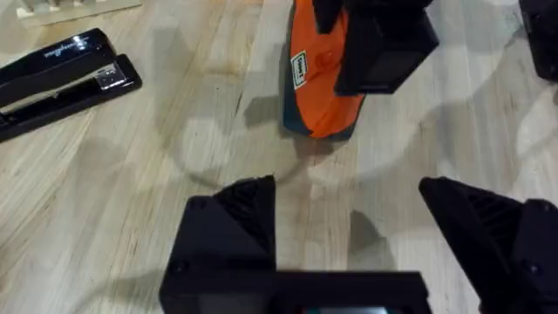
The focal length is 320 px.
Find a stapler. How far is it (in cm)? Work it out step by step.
Position in the image: (74, 74)
Opposite edges: (46, 47), (72, 113)
Size in the image = √((72 - 46)² + (113 - 47)²) = 71 px
Real size ≈ 6.4 cm
Distance = focal length × real size / size in the image = 320 × 6.4 / 71 = 28.8 cm
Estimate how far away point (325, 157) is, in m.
0.335
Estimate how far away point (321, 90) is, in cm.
29.1
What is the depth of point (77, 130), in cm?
31.0
